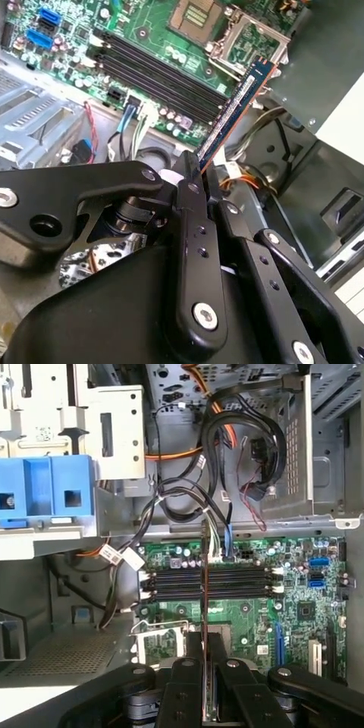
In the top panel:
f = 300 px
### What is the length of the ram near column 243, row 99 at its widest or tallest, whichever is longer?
0.054 m

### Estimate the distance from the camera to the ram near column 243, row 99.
0.133 m

